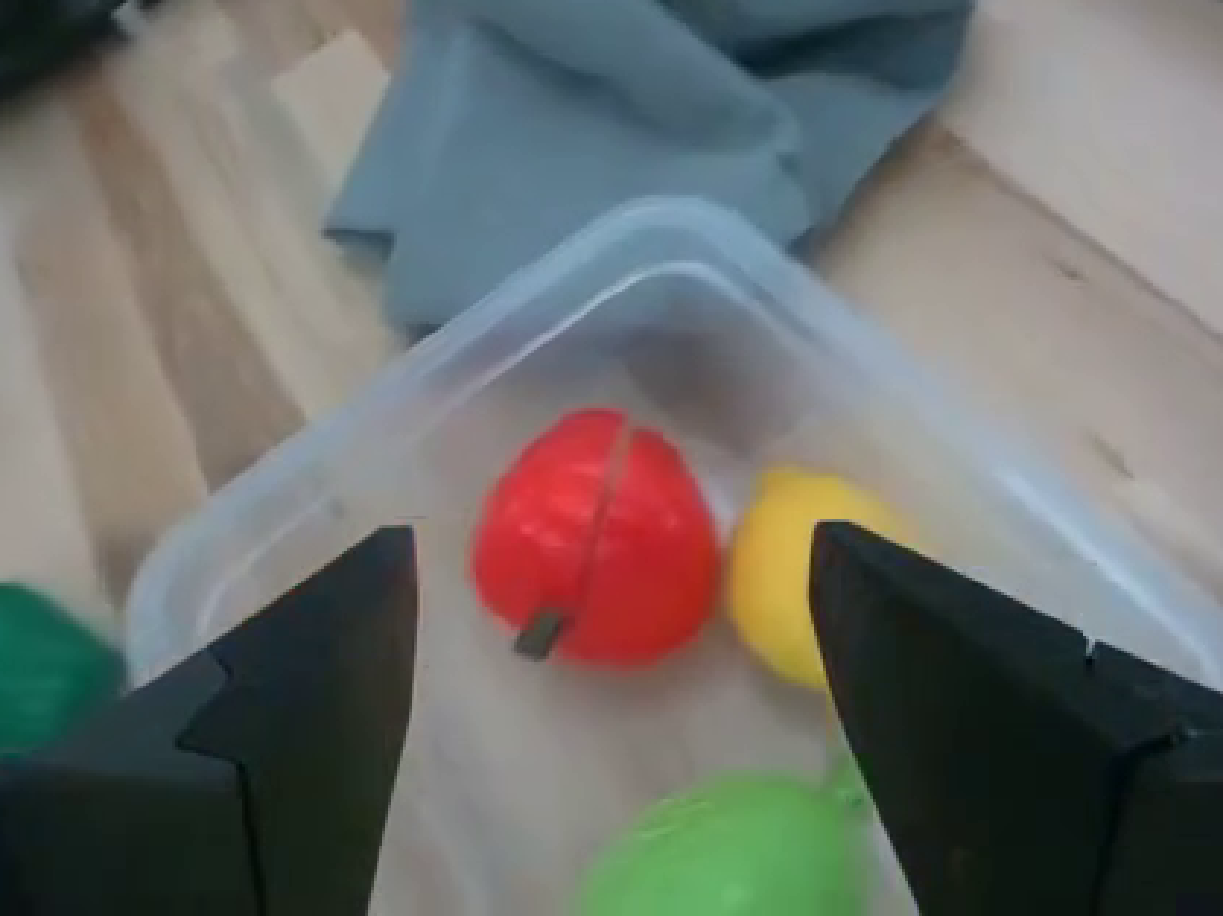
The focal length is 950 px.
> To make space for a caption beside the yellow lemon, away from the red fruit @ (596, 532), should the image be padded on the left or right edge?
right
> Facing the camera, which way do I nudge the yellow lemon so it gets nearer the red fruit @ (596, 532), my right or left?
right
